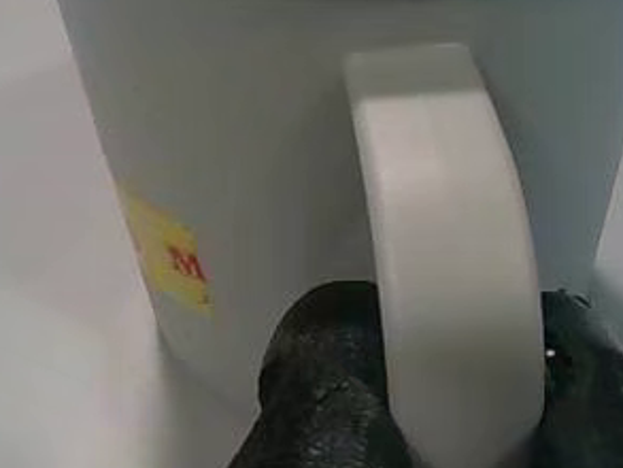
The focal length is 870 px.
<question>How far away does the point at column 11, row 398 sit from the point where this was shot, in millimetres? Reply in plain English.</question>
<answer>From the viewpoint of this photo, the point at column 11, row 398 is 157 mm away.</answer>
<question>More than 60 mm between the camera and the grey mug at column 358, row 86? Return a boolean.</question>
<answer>true</answer>
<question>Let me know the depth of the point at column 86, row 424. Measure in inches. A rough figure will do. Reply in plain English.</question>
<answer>Relative to the camera, the point at column 86, row 424 sits at a depth of 6 in.</answer>
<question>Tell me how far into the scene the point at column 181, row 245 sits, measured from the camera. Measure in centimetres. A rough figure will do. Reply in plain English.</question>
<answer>Looking through the camera, the point at column 181, row 245 is about 12 cm away.</answer>
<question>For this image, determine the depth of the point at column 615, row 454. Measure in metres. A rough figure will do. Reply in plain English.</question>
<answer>The range from the camera to the point at column 615, row 454 is 0.06 m.</answer>
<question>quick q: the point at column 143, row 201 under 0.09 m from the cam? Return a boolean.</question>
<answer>false</answer>
